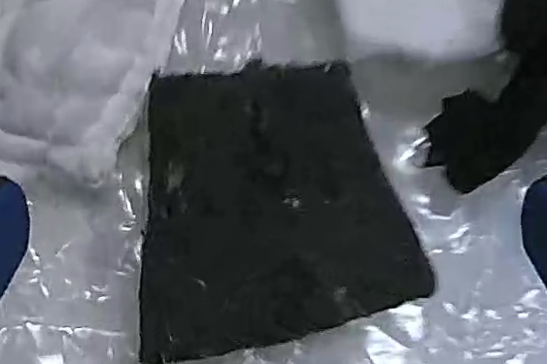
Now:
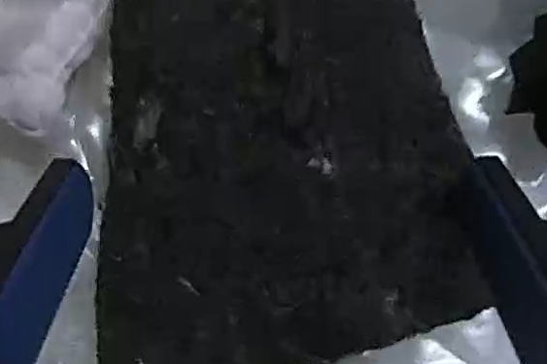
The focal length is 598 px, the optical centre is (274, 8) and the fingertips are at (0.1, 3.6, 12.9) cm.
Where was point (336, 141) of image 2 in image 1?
[302, 186]
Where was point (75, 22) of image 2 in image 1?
[122, 109]
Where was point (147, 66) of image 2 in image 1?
[173, 139]
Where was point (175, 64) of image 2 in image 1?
[192, 137]
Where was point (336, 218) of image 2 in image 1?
[302, 238]
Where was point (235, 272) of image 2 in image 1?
[235, 276]
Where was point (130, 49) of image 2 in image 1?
[161, 127]
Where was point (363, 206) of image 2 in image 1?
[321, 230]
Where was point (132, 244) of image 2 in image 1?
[165, 258]
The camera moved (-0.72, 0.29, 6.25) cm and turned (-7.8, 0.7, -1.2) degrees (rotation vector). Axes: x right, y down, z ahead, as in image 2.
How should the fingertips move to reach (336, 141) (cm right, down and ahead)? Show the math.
Same point in image 1: (302, 186)
Lens distortion: small
Corrected for the turn = (302, 186) rotated by (7.8, -0.7, 1.2) degrees = (291, 101)
Disparity in x = 291 - 336 = -45 px
Pixels from centre = 291 - 274 = 17 px
Depth = (focal length * move right - pixels from centre * move ahead) / disparity = (598 * (-0.72) - 17 * 6.25) / (-45) = (-430.56 - 106.25) / (-45) = -536.81 / (-45) = 11.9 cm
Right of the camera = (x - centre x) * depth / focal length = (336 - 274) * 11.9 / 598 = 1.2 cm
Down from the camera = (y - centre y) * depth / focal length = (141 - 8) * 11.9 / 598 = 2.6 cm
From the fingertips = (right, down, depth) - fingertips = (1.2, 2.6, 11.9) - (0.1, 3.6, 12.9) = (1.1, -1.0, -1.0) cm
Would the fingertips close on that exact spot? maybe
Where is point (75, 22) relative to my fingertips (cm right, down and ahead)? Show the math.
Same point in image 1: (122, 109)
Lens distortion: small
Corrected for the turn = (122, 109) rotated by (7.8, -0.7, 1.2) degrees = (115, 24)
Disparity in x = 115 - 75 = 40 px
Pixels from centre = 115 - 274 = -159 px
Depth = (focal length * move right - pixels from centre * move ahead) / disparity = (598 * (-0.72) - (-159) * 6.25) / 40 = (-430.56 - (-993.75)) / 40 = 563.19 / 40 = 14.1 cm
Right of the camera ~ -4.9 cm
Down from the camera ~ 0.4 cm
From the fingertips = (right, down, depth) - fingertips = (-4.9, 0.4, 14.1) - (0.1, 3.6, 12.9) = (-5.0, -3.2, 1.2) cm
Would the fingertips close on that exact spot? no
